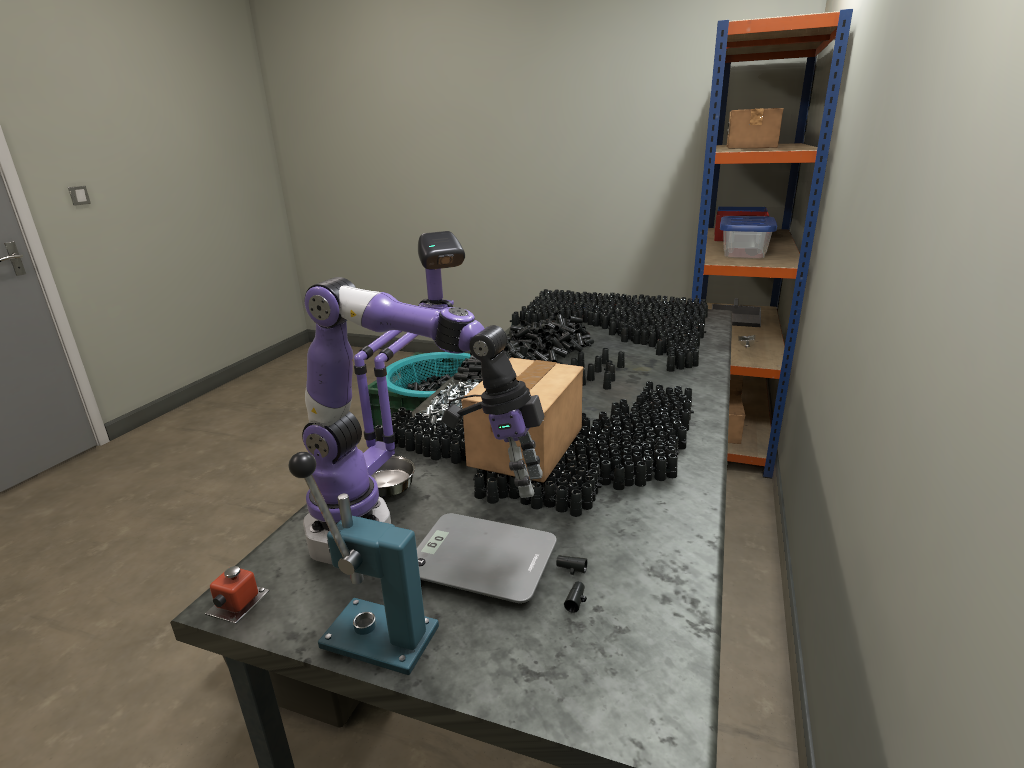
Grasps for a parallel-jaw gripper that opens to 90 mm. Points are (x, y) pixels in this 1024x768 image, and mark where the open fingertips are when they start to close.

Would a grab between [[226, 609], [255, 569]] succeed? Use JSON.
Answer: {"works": true}

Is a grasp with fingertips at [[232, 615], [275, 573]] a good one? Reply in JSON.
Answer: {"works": false, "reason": "misses"}

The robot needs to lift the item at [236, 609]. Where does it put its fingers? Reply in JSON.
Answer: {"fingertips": [[203, 596], [259, 575]]}

